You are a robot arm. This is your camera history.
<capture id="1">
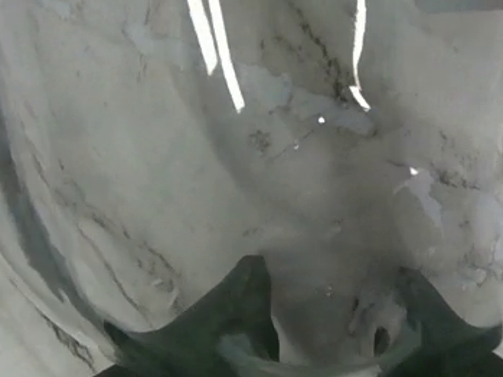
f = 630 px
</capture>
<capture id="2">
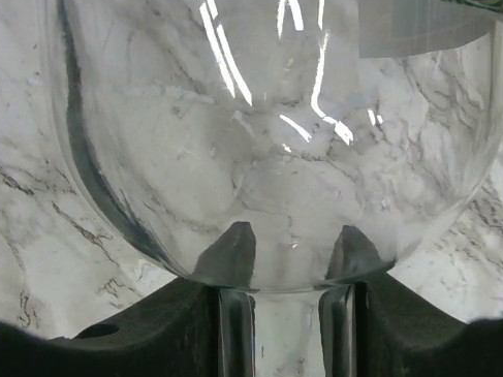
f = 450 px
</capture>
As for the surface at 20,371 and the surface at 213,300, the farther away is the surface at 213,300.
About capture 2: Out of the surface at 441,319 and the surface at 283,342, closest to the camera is the surface at 441,319.
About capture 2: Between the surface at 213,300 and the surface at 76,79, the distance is 175 mm.
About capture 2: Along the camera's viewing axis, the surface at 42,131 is 245 mm out.
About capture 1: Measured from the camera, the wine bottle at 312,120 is 139 mm away.
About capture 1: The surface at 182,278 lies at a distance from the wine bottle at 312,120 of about 51 mm.
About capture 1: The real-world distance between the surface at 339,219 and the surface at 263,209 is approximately 18 mm.
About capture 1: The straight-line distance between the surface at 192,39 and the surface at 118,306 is 69 mm.
